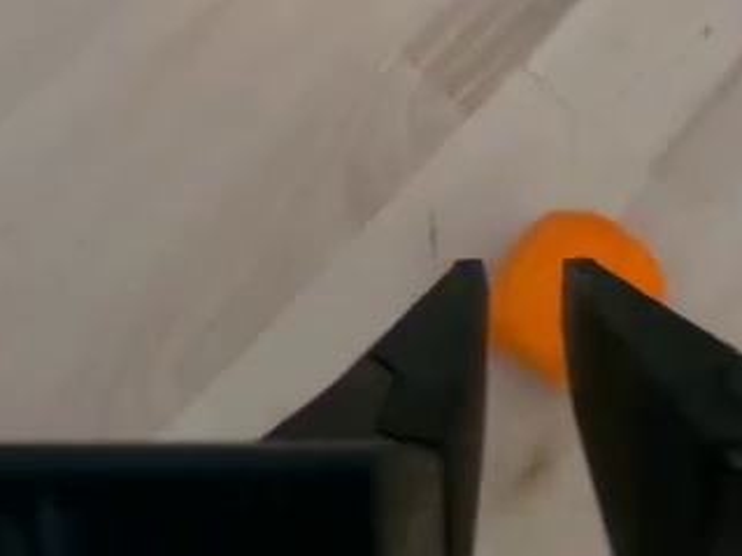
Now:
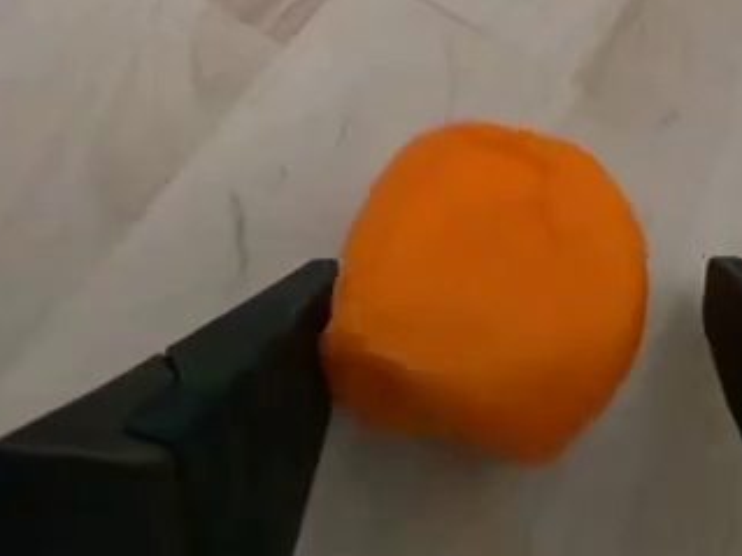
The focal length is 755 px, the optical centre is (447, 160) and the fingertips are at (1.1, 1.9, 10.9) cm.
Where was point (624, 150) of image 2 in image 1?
[671, 219]
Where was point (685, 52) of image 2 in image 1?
[723, 158]
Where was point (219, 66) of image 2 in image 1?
[425, 123]
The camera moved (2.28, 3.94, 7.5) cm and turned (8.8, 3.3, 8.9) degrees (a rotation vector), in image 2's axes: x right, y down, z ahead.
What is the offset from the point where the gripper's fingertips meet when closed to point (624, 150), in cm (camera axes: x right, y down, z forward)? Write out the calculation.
In image 1: (671, 219)
Lens distortion: small
Without the rotation = (671, 219) rotated by (-8.8, -3.3, -8.9) degrees = (644, 303)
Shift in y = 303 - 150 = 153 px
Pixels from centre = 303 - 160 = 143 px
Depth = (focal length · move down - pixels from centre · move ahead) / shift = (755 · 3.94 - 143 · 7.5) / 153 = (2974.7 - 1072.5) / 153 = 1902.2 / 153 = 12.4 cm
Right of the camera = (x - centre x) · depth / focal length = (624 - 447) · 12.4 / 755 = 2.9 cm
Down from the camera = (y - centre y) · depth / focal length = (150 - 160) · 12.4 / 755 = -0.2 cm
Offset = (right, down, depth) - fingertips = (2.9, -0.2, 12.4) - (1.1, 1.9, 10.9) = (1.8, -2.1, 1.5) cm
Between the fingers? no
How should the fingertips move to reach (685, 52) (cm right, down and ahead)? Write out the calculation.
In image 1: (723, 158)
Lens distortion: small
Without the rotation = (723, 158) rotated by (-8.8, -3.3, -8.9) degrees = (682, 234)
Shift in y = 234 - 52 = 182 px
Pixels from centre = 234 - 160 = 74 px
Depth = (focal length · move down - pixels from centre · move ahead) / shift = (755 · 3.94 - 74 · 7.5) / 182 = (2974.7 - 555) / 182 = 2419.7 / 182 = 13.3 cm
Right of the camera = (x - centre x) · depth / focal length = (685 - 447) · 13.3 / 755 = 4.2 cm
Down from the camera = (y - centre y) · depth / focal length = (52 - 160) · 13.3 / 755 = -1.9 cm
Offset = (right, down, depth) - fingertips = (4.2, -1.9, 13.3) - (1.1, 1.9, 10.9) = (3.1, -3.8, 2.4) cm
Between the fingers? no
